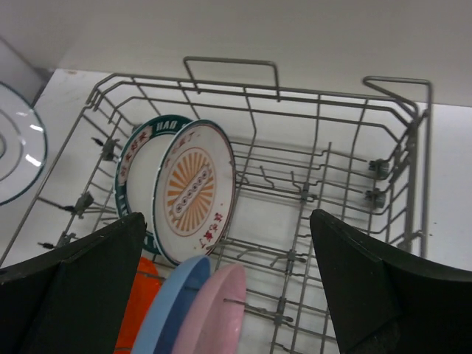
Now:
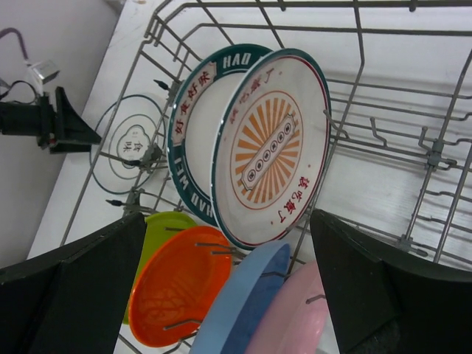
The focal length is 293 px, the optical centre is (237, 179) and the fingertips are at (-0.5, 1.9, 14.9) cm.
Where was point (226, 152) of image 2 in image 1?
[161, 188]
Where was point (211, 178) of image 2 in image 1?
[152, 207]
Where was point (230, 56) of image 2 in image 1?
[162, 122]
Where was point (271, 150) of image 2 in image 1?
[193, 190]
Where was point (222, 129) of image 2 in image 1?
[160, 171]
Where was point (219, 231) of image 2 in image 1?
[150, 259]
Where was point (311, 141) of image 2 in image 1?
[222, 185]
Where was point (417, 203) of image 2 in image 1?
[297, 227]
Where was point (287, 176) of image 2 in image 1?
[206, 211]
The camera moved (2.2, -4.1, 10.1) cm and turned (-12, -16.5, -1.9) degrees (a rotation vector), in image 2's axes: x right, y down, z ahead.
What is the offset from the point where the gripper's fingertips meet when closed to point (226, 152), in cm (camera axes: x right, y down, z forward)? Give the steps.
Match in image 1: (161, 188)
Lens distortion: small
With the camera's turn undone = (161, 188) rotated by (12, 16.5, 1.9) degrees = (248, 125)
Disparity in y = 125 − 152 = -27 px
Pixels from centre = 125 − 179 = -54 px
Depth = (focal length × move down − pixels from centre × move ahead) / disparity = (293 × (-4.1) − (-54) × 10.1) / (-27) = (-1201.3 − (-545.4)) / (-27) = -655.9 / (-27) = 24.3 cm
Right of the camera = (x − centre x) × depth / focal length = (226 − 237) × 24.3 / 293 = -0.9 cm
Down from the camera = (y − centre y) × depth / focal length = (152 − 179) × 24.3 / 293 = -2.2 cm
From the fingertips = (right, down, depth) − fingertips = (-0.9, -2.2, 24.3) − (-0.5, 1.9, 14.9) = (-0.4, -4.1, 9.4) cm
Between the fingers? no
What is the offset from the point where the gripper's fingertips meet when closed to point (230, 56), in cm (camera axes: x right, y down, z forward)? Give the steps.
Match in image 1: (162, 122)
Lens distortion: small
With the camera's turn undone = (162, 122) rotated by (12, 16.5, 1.9) degrees = (249, 56)
Disparity in x = 249 − 230 = 19 px
Pixels from centre = 249 − 237 = 12 px
Depth = (focal length × move right − pixels from centre × move ahead) / disparity = (293 × 2.2 − 12 × 10.1) / 19 = (644.6 − 121.2) / 19 = 523.4 / 19 = 27.5 cm
Right of the camera = (x − centre x) × depth / focal length = (230 − 237) × 27.5 / 293 = -0.7 cm
Down from the camera = (y − centre y) × depth / focal length = (56 − 179) × 27.5 / 293 = -11.5 cm
From the fingertips = (right, down, depth) − fingertips = (-0.7, -11.5, 27.5) − (-0.5, 1.9, 14.9) = (-0.2, -13.4, 12.6) cm
Between the fingers? no
